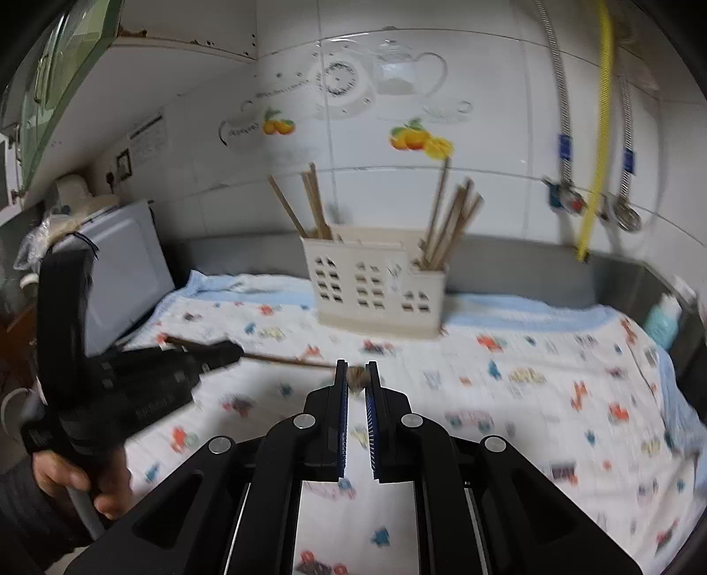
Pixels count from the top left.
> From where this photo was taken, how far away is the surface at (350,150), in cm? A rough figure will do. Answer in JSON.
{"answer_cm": 40}
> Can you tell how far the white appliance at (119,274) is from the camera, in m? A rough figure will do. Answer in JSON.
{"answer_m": 0.42}
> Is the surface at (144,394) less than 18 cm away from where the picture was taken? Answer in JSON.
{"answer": true}
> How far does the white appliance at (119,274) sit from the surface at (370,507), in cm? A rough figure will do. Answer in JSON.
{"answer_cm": 61}
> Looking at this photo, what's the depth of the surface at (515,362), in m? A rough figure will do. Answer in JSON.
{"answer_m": 0.32}
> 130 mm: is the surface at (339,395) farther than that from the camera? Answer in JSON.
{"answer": false}
